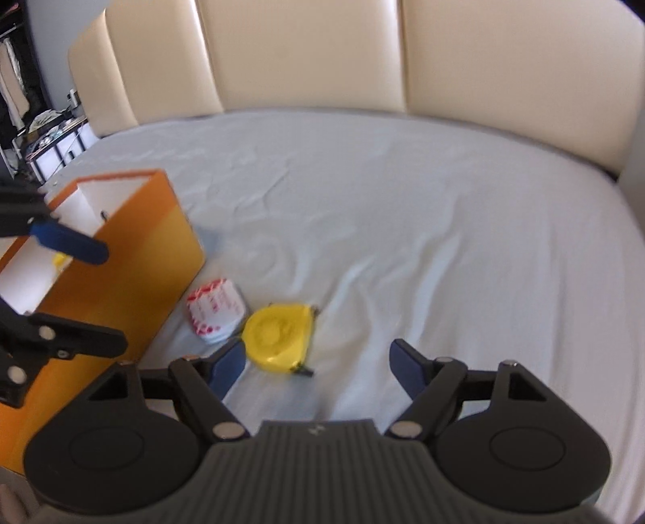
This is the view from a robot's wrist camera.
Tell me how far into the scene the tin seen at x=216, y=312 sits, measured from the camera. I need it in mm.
238 millimeters.
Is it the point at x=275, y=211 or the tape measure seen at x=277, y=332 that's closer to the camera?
The tape measure seen at x=277, y=332.
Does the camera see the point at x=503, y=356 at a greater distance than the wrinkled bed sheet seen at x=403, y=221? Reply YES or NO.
NO.
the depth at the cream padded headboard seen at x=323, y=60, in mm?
477 millimeters.
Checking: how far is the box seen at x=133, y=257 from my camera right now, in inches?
8.3 inches.
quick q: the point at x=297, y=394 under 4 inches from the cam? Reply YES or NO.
NO.
